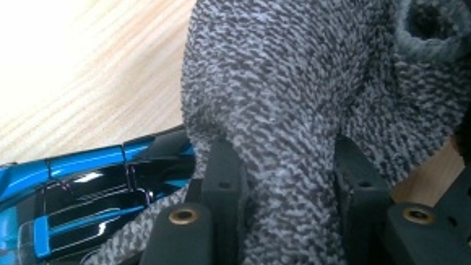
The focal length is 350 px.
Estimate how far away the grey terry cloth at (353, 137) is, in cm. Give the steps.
Real span ≈ 6.9 cm
Edges: (190, 137), (445, 137)
Apparent span = 445 − 190 = 255 px
Distance from the camera = focal length × real span ÷ apparent span = 350 × 6.9 ÷ 255 = 9.5 cm
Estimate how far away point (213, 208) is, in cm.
7.1
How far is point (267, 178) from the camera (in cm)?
7.9
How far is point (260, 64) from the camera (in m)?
0.089
